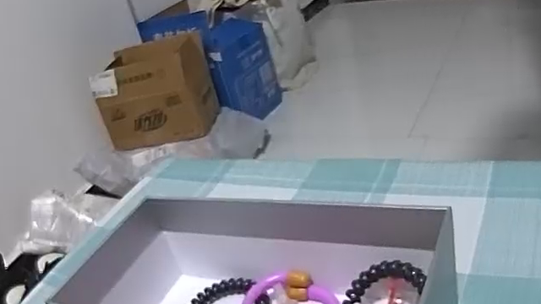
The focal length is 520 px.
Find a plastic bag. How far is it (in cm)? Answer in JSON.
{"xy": [237, 136], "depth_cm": 129.4}
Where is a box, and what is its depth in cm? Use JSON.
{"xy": [123, 300], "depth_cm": 28.6}
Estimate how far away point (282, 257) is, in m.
0.288
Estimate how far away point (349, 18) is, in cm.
229.7
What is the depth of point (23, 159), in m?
1.095
